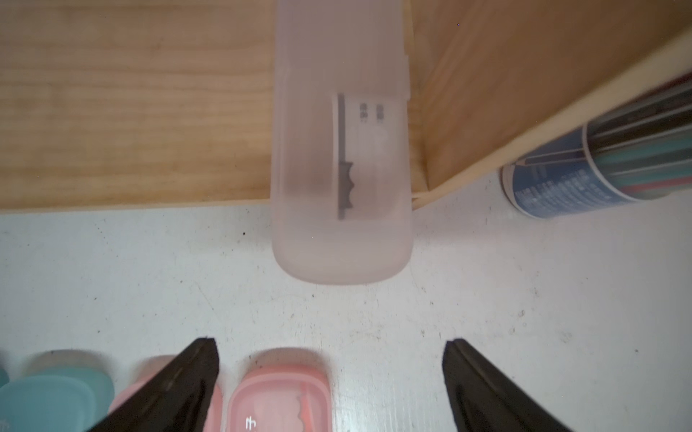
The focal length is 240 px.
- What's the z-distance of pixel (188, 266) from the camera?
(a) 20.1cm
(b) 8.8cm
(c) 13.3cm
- (a)
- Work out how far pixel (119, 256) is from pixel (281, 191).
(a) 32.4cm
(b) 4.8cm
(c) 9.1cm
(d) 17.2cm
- (d)
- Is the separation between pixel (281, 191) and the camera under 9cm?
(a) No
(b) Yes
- (a)
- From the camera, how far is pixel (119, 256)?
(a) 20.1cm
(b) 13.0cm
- (a)
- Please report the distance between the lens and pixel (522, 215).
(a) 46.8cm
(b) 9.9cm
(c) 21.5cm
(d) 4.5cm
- (c)
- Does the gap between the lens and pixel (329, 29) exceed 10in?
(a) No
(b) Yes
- (a)
